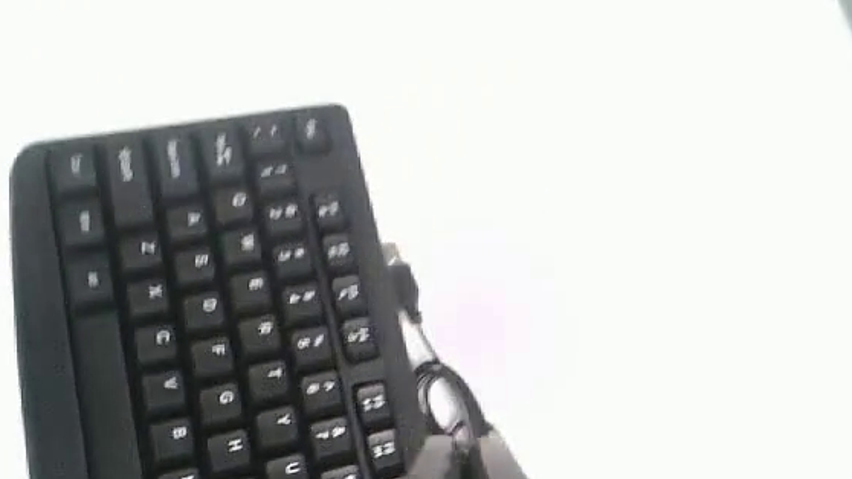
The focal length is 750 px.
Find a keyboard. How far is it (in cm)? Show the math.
Position in the image: (223, 420)
Endpoints: (26, 435), (414, 381)
Apparent size = sqrt((414 - 26)^2 + (435 - 381)^2) = 392 px
Actual size: about 14.7 cm
Distance from the camera = focal length * actual size / apparent size = 750 * 14.7 / 392 = 28.1 cm
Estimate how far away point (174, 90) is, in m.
0.35
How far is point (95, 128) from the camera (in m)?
0.34
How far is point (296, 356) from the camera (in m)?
0.30
